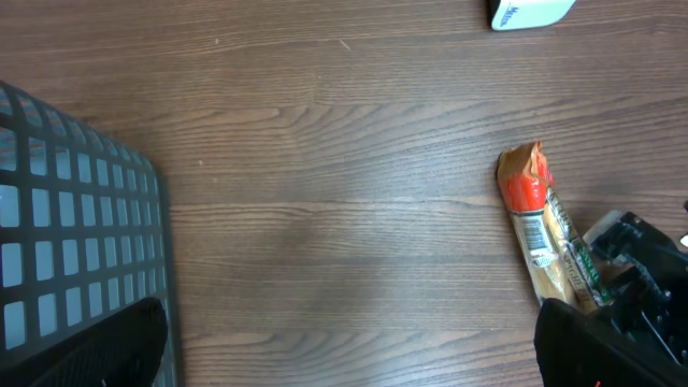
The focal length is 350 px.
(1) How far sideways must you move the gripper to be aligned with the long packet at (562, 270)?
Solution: Close to 24.2cm right.
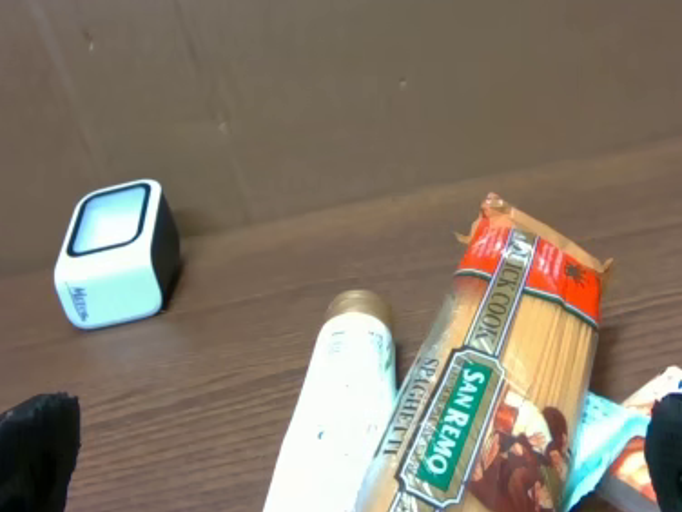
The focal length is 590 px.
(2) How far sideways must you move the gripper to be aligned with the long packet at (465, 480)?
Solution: Close to 4.1cm right.
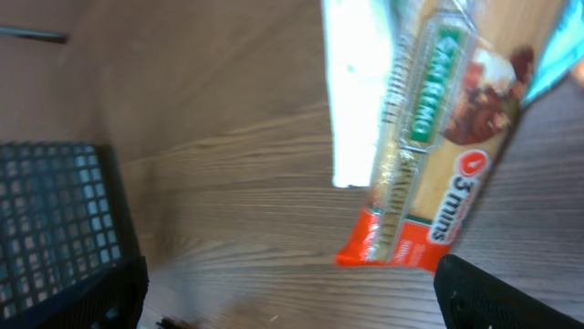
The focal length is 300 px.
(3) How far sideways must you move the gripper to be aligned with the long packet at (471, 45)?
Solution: Close to 9.9cm right.
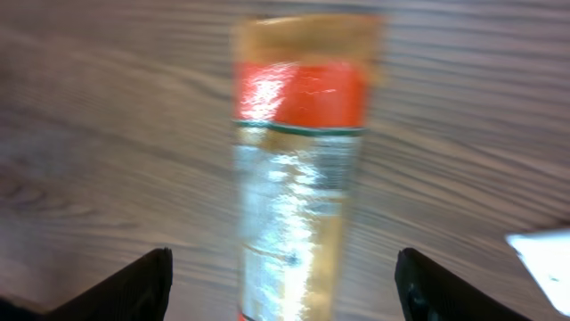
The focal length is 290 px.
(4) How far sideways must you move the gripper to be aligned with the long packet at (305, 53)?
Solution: Close to 1.4cm right.
